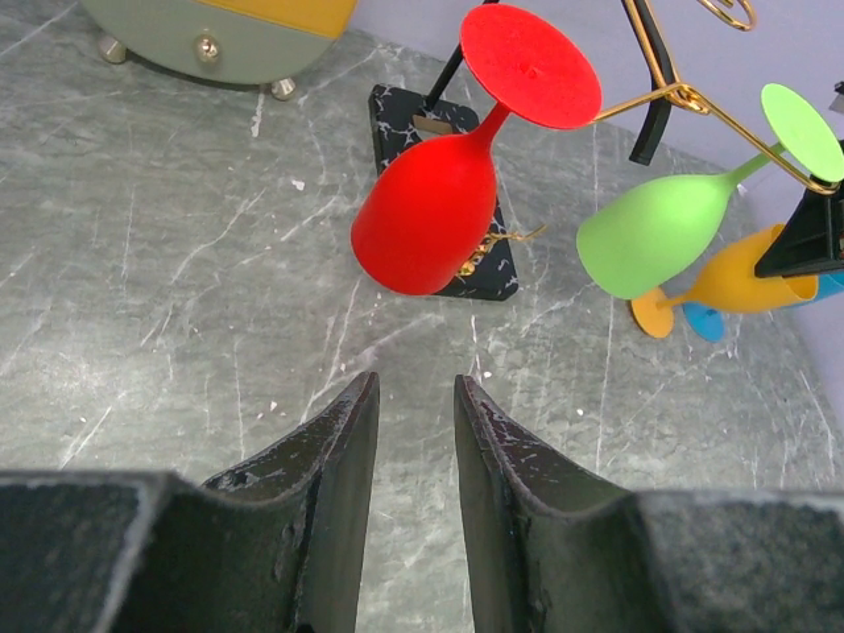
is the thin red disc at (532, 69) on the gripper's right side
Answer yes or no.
Yes.

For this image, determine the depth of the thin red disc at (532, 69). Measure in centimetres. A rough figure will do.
About 24 cm.

